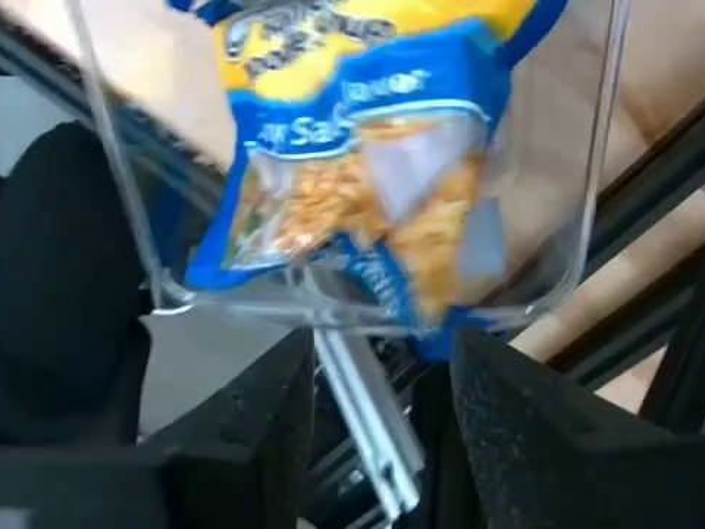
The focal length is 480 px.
The spot at (41,212) lies at roughly 44.9 centimeters from the camera.
The camera is separated from the spot at (147,36) by 24.8 centimeters.
The nearer to the camera, of the spot at (436,162) and the spot at (558,454), is the spot at (558,454).
